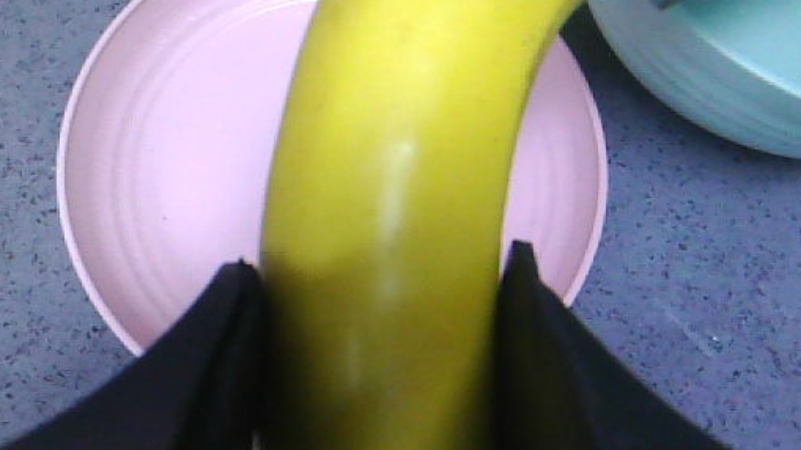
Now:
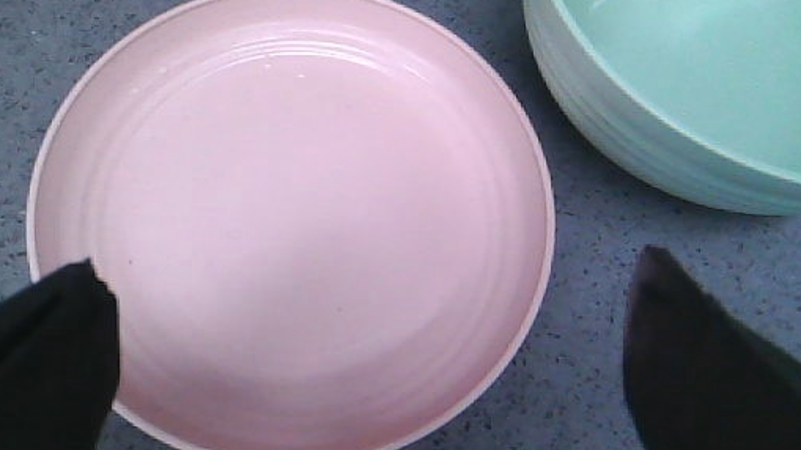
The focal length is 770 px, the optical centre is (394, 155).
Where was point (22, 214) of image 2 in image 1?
[53, 170]
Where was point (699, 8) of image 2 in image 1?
out of view
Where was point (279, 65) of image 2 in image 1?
[312, 11]
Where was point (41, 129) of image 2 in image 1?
[69, 82]
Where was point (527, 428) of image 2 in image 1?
hidden
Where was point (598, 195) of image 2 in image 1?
[652, 145]
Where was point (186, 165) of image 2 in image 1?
[218, 118]
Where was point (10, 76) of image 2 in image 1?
[35, 27]
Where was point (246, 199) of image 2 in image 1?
hidden
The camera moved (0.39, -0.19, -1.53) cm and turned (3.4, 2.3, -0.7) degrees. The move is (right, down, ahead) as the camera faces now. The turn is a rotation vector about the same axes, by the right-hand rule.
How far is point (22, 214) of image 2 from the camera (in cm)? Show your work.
Match in image 1: (53, 170)
Lens distortion: small
Without the rotation = (53, 170) rotated by (-3.4, -2.3, 0.7) degrees = (14, 212)
Parallax in x = 14 - 22 = -8 px, too small to triangulate
Depth by eye ≈ 30.5 cm
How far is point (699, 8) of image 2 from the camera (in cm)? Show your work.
Match in image 1: out of view, so can't triangulate
Depth by eye ≈ 37.8 cm
